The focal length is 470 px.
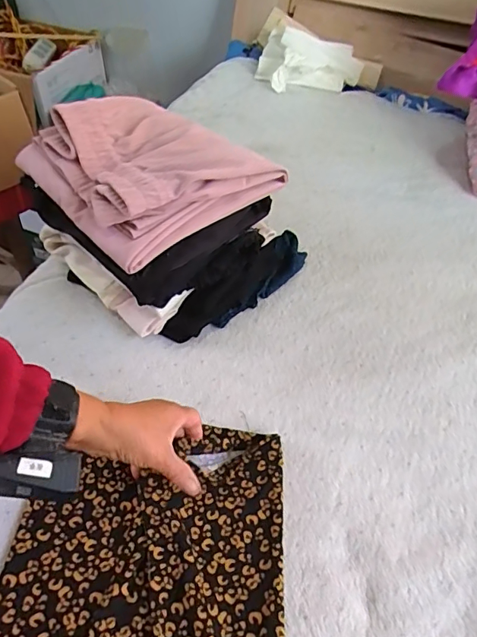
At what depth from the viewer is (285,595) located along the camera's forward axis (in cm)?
42.7

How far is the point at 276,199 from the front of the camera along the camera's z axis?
803 mm

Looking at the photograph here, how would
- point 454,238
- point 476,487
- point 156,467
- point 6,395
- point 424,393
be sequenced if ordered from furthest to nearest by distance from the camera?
point 454,238 > point 424,393 > point 476,487 > point 156,467 > point 6,395

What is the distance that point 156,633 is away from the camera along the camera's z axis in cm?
39.5

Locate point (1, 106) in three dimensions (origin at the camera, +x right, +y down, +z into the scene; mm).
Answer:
(-408, -365, 805)

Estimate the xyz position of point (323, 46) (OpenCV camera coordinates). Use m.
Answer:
(0.192, -0.609, 1.048)

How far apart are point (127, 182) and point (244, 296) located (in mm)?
237

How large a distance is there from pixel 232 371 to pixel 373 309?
234 mm

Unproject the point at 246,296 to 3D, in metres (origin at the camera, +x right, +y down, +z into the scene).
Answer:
(0.011, -0.031, 0.671)

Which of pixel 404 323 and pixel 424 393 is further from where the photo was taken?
pixel 404 323

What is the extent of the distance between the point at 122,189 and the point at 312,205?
42.4cm

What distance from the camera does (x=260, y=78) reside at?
1.049 metres

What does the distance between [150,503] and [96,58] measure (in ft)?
4.157

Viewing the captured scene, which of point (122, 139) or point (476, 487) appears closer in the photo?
point (476, 487)

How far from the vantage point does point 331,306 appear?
680mm

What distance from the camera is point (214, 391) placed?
575 mm

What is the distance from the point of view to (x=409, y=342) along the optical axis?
0.644 metres

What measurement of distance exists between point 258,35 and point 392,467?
1.110 meters

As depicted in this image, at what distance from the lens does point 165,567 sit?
43.1 centimetres

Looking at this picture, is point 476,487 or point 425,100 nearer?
point 476,487

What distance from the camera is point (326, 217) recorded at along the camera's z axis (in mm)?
807

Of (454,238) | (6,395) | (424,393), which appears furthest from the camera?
(454,238)

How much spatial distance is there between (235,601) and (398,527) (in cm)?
18.2
